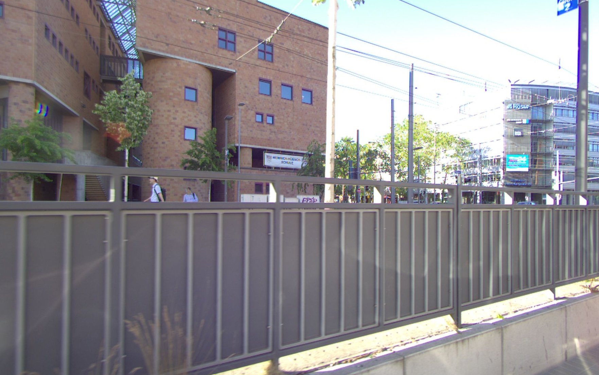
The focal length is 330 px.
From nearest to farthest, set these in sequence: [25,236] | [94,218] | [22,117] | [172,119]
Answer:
[25,236] < [94,218] < [22,117] < [172,119]

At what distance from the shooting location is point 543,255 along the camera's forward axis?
3070mm

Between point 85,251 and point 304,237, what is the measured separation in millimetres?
6452

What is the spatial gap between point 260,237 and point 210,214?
3.71m

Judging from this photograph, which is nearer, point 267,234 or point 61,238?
point 61,238

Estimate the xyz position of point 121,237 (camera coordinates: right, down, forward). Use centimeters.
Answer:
(-533, 144, 994)

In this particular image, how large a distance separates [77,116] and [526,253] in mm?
34335

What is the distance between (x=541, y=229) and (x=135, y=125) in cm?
1315

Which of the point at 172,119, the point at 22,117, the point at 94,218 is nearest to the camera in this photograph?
the point at 94,218

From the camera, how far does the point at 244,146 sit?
32179mm

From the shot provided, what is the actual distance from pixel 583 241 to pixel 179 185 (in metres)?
28.2

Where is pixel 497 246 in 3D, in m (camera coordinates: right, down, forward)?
(1.59, 0.45, 2.70)

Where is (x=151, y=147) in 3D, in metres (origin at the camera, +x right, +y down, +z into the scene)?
(-12.52, -3.23, 28.26)

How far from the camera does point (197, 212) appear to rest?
1394 cm

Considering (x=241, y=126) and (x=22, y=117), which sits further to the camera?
(x=241, y=126)

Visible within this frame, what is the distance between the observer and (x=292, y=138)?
35.0 metres

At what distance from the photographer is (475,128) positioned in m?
76.9

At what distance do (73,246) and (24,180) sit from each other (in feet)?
53.4

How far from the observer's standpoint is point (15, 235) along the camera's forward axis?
8.67 metres

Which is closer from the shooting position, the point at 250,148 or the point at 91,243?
the point at 91,243

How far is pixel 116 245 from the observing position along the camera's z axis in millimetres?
9348

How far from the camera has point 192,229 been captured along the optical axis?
11042 millimetres

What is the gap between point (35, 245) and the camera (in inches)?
349
